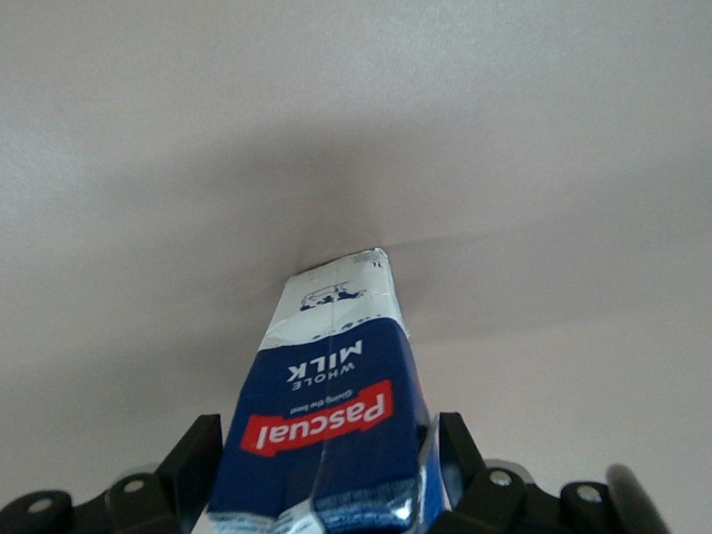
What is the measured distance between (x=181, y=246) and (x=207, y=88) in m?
0.11

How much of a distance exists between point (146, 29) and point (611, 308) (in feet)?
1.20

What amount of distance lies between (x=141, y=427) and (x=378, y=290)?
26.9 centimetres

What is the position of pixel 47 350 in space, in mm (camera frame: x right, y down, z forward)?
(-250, 66, 342)

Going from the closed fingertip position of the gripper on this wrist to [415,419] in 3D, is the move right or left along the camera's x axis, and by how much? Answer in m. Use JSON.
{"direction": "right", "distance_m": 0.029}

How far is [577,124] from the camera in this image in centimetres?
27.1

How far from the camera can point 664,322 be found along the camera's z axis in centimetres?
32.1

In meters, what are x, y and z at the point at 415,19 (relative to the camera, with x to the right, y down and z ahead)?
(0.033, -0.147, 0.252)

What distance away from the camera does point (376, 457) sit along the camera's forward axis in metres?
0.12

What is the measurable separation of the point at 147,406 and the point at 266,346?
0.715 ft

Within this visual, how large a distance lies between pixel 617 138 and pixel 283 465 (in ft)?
0.91

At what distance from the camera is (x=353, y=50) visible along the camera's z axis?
0.26m

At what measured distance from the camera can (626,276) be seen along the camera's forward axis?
30.8 cm

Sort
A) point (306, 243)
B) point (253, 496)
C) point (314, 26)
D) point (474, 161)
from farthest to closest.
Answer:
point (306, 243) → point (474, 161) → point (314, 26) → point (253, 496)

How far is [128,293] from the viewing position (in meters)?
0.32

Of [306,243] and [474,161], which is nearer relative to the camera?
[474,161]

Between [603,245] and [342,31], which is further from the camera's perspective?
[603,245]

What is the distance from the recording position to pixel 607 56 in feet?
0.84

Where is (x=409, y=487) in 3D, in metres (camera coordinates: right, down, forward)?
(0.014, 0.059, 0.116)

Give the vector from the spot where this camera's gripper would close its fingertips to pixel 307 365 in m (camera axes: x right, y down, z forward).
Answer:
(-0.011, -0.019, 0.017)

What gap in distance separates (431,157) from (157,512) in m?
0.24

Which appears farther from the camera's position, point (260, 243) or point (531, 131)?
point (260, 243)

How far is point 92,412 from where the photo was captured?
364mm

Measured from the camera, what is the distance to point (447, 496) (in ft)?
0.45

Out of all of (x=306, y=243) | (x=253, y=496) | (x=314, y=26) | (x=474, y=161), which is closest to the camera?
(x=253, y=496)

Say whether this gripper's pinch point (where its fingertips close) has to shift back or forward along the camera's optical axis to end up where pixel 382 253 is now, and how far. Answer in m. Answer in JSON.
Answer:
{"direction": "forward", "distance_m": 0.141}

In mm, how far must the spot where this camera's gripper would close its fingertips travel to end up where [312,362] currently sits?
29
